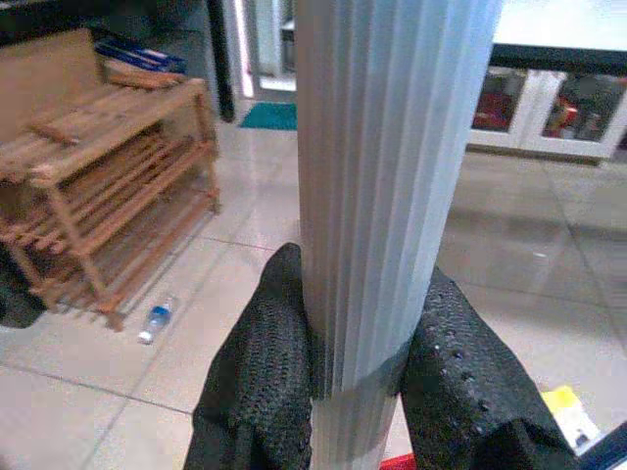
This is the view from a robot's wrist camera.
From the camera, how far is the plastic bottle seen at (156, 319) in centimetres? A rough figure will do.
98 cm.
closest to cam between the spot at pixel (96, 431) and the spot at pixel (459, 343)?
The spot at pixel (459, 343).
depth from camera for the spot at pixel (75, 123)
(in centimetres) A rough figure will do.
91 cm.
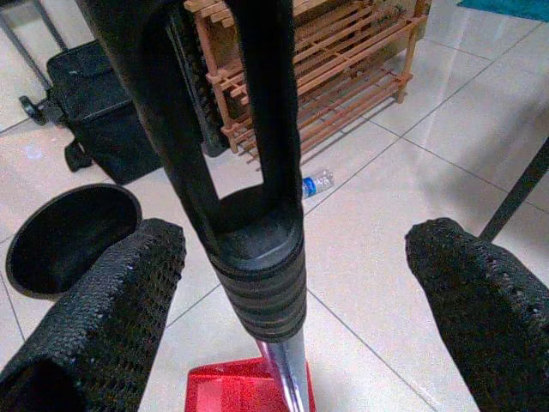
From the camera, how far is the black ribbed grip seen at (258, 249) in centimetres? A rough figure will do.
8 cm.
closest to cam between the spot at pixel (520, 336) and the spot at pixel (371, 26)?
The spot at pixel (520, 336).
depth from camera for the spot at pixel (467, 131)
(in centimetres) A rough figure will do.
97 cm.
